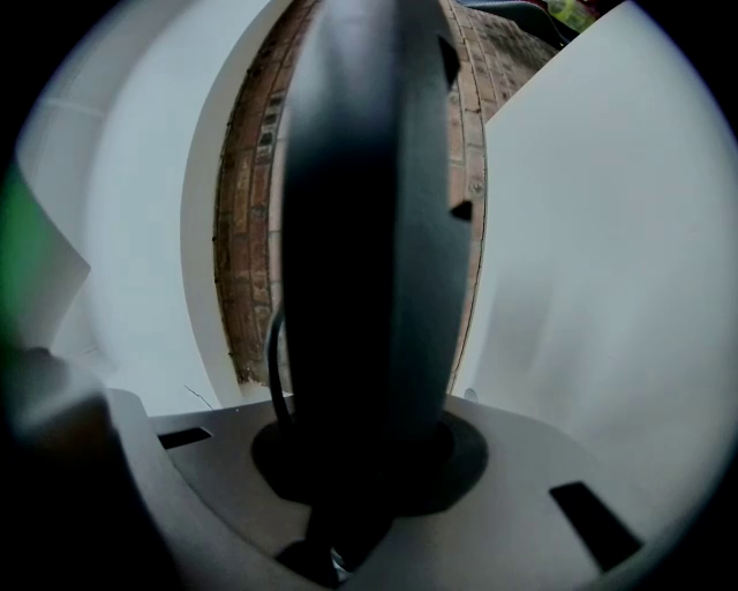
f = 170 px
Distance of the surface at column 262, row 256 from the lens, in cm? Reply in plain English. 37.2 centimetres from the camera.
How distant is the surface at column 503, row 223 from the surface at column 246, row 272, in cm? Reply in plain English. It's about 59.0 centimetres.
How far is the surface at column 247, row 333 located from the surface at column 262, row 256, in cm? Reply in plain English. Around 22.1 centimetres.
What's the camera's distance to the surface at column 503, row 223, in cm? Reply in plain English. About 28.0 centimetres from the camera.
